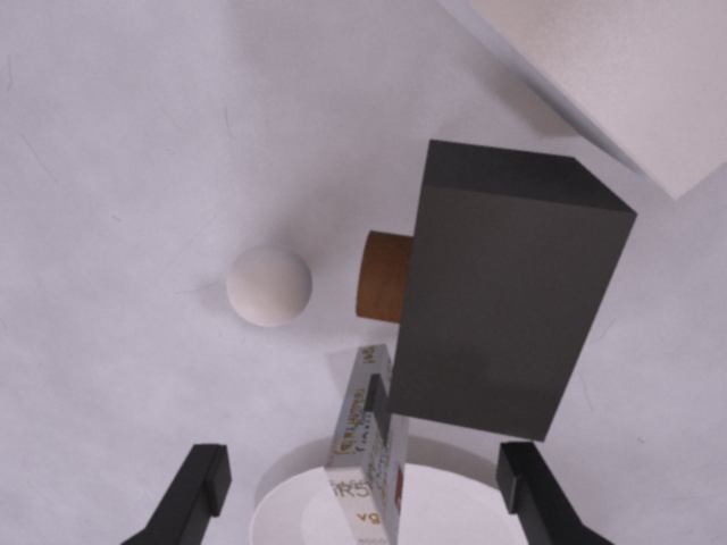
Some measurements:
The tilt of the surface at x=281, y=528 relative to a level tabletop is 28 deg.
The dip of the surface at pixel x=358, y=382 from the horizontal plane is 90 deg.
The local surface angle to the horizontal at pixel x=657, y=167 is 1 deg.
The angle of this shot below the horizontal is 61 deg.
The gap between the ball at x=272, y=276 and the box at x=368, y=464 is 4.2cm.
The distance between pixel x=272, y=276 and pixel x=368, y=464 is 9.0cm.
